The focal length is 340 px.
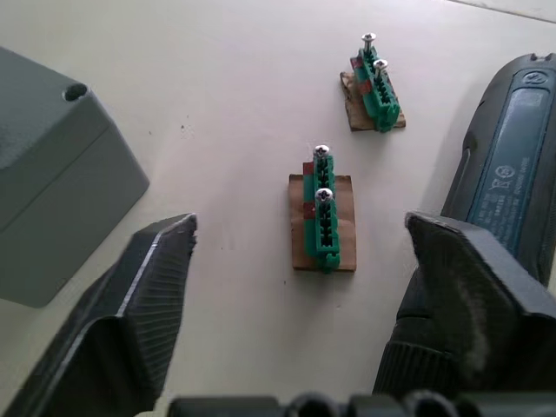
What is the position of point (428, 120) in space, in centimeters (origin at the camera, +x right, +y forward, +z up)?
(7.5, 16.7, 4.3)

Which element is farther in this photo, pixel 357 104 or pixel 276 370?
pixel 357 104

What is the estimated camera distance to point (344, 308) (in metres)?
0.126

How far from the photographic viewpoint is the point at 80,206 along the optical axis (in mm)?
128

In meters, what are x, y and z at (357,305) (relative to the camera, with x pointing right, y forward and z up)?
(0.030, 0.126, -0.037)

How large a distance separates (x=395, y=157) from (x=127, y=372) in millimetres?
137

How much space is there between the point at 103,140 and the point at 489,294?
5.03 inches

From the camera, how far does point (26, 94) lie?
0.371 feet

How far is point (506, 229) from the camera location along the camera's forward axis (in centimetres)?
10.5

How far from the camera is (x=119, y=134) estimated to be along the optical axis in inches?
5.16

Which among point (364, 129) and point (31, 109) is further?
point (364, 129)

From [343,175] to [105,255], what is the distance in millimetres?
110

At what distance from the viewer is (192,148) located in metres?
0.170

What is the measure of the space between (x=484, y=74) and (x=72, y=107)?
0.194 m

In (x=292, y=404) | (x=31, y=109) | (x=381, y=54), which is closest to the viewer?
(x=292, y=404)

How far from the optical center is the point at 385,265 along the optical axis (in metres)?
0.133

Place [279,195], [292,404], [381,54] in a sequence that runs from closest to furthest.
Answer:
[292,404] < [279,195] < [381,54]

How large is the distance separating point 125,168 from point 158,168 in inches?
0.99

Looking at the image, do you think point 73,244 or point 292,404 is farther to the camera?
point 73,244

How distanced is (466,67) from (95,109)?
0.598 ft

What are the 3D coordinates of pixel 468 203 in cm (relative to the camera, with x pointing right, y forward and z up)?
(6.7, 11.8, 0.1)

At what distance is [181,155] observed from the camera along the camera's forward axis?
0.552 ft

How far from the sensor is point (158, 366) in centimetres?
7.0
